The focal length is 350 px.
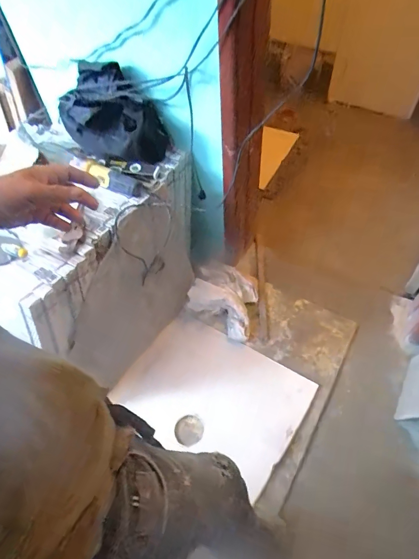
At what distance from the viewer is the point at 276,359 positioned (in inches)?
54.74

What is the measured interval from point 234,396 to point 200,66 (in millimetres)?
1087

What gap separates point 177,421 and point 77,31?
4.444ft

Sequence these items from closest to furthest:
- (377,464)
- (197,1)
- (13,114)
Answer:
(197,1)
(377,464)
(13,114)

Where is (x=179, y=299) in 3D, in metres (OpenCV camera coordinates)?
(-0.116, 0.077, 1.357)

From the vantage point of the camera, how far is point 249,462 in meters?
1.220

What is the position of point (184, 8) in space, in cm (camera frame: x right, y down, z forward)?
(-5.7, -62.5, 81.7)

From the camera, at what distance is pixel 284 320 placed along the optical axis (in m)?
1.446

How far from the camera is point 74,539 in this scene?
0.318 metres

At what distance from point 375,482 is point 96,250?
3.883ft

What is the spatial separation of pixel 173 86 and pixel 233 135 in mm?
228

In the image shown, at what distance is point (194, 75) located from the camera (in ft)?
3.100

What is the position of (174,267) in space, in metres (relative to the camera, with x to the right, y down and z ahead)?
(-0.124, -0.042, 1.253)

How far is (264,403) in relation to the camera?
131.0 cm

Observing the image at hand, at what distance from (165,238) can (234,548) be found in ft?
3.307

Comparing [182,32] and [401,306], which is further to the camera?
[401,306]

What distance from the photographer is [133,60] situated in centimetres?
103.9

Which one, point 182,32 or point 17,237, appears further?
point 17,237

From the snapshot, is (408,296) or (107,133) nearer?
(107,133)

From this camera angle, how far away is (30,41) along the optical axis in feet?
4.005

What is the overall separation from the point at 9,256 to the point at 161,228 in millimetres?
449

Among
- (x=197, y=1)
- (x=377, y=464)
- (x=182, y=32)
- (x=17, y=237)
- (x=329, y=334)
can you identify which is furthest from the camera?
(x=329, y=334)

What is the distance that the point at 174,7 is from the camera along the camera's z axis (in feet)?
2.746
